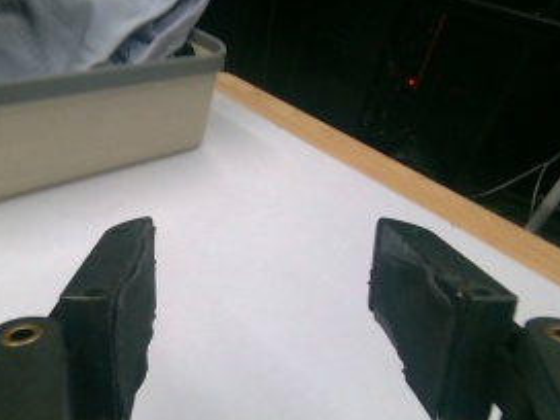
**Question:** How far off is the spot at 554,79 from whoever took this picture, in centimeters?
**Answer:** 149.8 centimeters

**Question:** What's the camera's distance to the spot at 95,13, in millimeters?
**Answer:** 347 millimeters

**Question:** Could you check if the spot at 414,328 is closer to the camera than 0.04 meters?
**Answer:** No

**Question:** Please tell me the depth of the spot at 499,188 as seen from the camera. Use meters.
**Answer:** 1.730 meters

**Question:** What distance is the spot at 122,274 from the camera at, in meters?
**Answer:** 0.072 meters

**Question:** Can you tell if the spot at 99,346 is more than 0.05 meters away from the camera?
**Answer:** Yes

